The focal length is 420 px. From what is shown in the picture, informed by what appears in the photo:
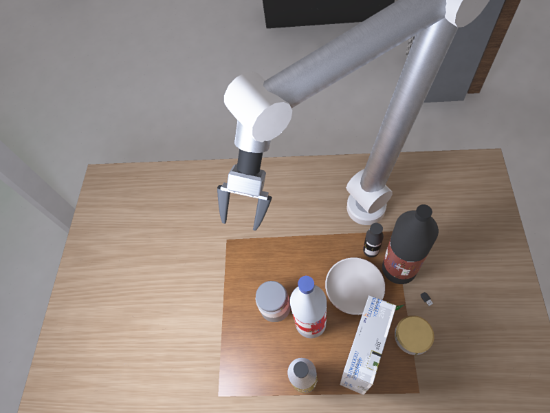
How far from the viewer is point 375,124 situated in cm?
238.4

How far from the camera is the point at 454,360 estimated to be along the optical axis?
976 mm

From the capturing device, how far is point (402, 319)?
99.8cm

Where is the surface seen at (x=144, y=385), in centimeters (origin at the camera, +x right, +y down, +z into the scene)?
(-31.5, 42.9, 102.0)

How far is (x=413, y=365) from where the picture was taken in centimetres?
97.7

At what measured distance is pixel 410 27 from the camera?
2.180ft

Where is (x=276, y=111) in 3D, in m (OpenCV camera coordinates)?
(0.002, -0.152, 0.678)

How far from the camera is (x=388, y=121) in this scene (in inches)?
34.82

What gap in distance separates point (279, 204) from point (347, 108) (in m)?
1.423

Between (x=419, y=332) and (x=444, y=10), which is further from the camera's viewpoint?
(x=419, y=332)

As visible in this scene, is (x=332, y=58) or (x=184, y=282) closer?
(x=332, y=58)

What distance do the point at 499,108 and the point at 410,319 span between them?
6.008 ft

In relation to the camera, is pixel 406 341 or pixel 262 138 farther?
pixel 406 341

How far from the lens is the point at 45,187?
6.536 ft

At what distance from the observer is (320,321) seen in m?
0.914

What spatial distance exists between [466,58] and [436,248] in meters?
1.440

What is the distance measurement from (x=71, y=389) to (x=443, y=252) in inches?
38.97
